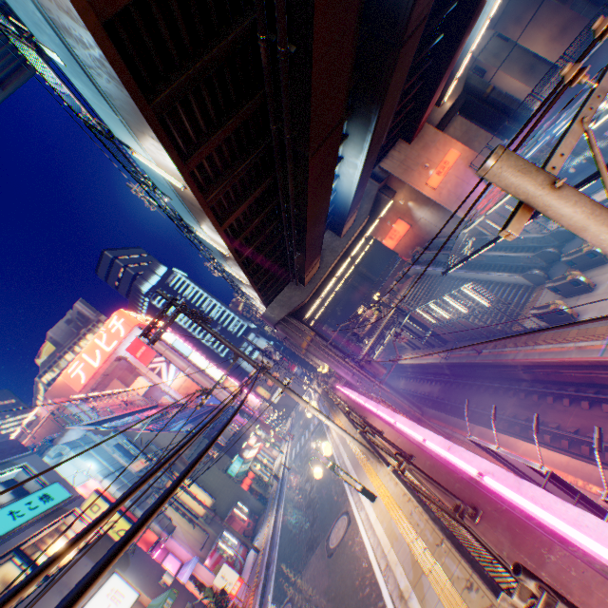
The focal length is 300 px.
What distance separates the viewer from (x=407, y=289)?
99.1 feet

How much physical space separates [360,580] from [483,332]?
66.0ft

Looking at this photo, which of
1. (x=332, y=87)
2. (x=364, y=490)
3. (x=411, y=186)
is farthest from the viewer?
(x=411, y=186)

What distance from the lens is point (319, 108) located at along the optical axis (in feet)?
27.5

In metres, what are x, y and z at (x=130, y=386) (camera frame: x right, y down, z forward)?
(-26.38, 12.50, 46.25)

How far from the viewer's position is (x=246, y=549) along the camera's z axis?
63.1ft

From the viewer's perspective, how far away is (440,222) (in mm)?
29062

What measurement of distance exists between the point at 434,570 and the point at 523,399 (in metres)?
15.7

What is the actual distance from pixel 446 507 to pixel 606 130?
85.5ft

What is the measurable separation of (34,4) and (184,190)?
12.9 feet

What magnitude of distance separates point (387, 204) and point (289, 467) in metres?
25.4

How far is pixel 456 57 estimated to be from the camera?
835 inches

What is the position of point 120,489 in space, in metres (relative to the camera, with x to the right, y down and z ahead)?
(-10.53, 10.63, 17.41)

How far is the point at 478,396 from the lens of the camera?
849 inches

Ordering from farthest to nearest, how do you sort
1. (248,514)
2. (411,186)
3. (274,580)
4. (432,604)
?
(411,186) > (248,514) > (274,580) > (432,604)

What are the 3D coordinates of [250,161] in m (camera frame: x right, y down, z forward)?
(-1.70, -4.50, 9.63)

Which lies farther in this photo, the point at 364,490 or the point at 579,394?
the point at 579,394

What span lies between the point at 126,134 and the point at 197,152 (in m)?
1.66

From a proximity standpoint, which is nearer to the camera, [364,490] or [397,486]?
[397,486]

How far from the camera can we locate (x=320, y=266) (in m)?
26.3

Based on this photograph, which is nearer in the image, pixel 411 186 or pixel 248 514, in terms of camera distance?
pixel 248 514

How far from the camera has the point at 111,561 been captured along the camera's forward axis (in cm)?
84

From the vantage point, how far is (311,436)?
26781 millimetres
